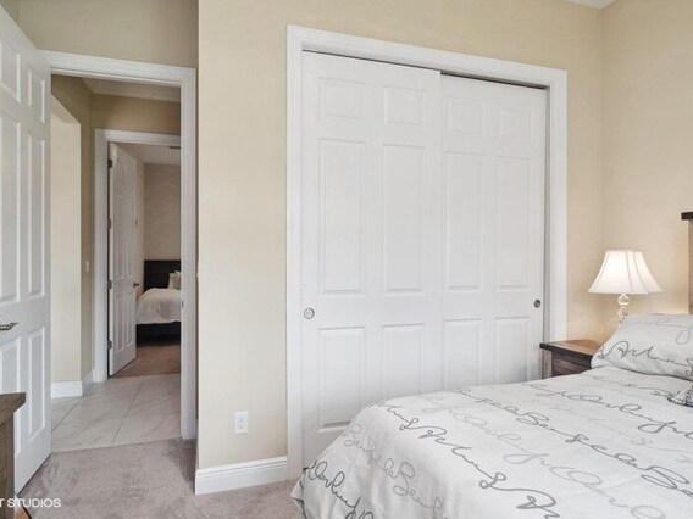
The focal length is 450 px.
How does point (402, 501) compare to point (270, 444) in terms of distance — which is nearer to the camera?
point (402, 501)

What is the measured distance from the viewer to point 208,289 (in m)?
2.22

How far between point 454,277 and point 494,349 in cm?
55

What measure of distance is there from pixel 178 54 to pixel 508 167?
7.13 feet

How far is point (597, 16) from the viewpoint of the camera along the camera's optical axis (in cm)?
301

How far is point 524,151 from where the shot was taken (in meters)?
2.86

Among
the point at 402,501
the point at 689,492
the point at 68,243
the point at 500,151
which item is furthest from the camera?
the point at 68,243

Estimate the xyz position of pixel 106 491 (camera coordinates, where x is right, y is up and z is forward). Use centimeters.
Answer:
(-121, -118, 225)

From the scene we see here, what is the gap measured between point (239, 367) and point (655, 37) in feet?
10.0

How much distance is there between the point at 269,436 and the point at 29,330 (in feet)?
4.42

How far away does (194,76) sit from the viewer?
9.00 ft

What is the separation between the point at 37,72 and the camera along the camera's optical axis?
2384mm

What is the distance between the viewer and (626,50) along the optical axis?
2845mm

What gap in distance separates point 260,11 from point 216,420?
82.4 inches

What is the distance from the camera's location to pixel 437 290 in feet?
8.75

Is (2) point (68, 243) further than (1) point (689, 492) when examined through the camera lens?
Yes

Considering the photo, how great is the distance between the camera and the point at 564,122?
2.89 metres

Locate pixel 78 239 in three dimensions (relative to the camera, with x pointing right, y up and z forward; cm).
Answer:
(-229, 17, 381)

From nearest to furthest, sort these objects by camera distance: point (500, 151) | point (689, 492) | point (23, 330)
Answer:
1. point (689, 492)
2. point (23, 330)
3. point (500, 151)

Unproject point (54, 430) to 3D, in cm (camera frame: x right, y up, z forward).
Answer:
(-202, -118, 308)

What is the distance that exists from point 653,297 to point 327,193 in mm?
2041

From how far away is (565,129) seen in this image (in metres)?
2.90

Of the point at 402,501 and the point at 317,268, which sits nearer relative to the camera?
the point at 402,501
